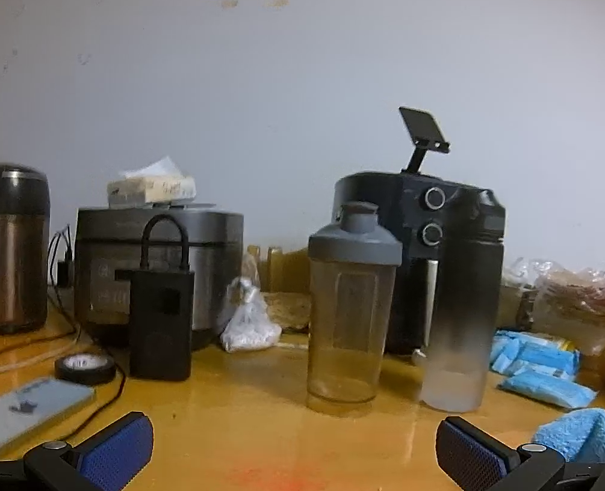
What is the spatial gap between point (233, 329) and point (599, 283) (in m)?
0.59

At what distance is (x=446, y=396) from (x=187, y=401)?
277 mm

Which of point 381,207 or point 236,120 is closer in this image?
point 381,207

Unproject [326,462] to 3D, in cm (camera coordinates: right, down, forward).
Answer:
(2.0, 16.9, 32.3)

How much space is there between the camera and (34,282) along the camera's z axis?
63.8 cm

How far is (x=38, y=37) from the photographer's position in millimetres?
1055

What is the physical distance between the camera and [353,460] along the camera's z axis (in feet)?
1.08

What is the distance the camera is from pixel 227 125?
1105 millimetres

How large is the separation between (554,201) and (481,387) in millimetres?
950

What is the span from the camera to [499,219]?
1.470ft

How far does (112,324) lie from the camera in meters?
0.57

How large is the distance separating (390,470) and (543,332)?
0.55 m

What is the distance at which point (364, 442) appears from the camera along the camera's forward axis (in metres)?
0.36

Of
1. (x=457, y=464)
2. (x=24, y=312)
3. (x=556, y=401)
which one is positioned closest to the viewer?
(x=457, y=464)

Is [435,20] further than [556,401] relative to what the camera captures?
Yes

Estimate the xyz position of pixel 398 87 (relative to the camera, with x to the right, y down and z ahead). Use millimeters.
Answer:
(255, -430, 1136)

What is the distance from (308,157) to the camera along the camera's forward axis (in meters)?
1.12

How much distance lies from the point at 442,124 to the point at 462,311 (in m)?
0.83

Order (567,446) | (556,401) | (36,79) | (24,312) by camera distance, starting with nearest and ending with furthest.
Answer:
1. (567,446)
2. (556,401)
3. (24,312)
4. (36,79)

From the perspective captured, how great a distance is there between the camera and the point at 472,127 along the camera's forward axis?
3.785 feet

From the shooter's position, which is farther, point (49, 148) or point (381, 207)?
point (49, 148)

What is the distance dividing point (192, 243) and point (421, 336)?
0.37 meters

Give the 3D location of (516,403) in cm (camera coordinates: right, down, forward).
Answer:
(26.5, 18.6, 48.2)
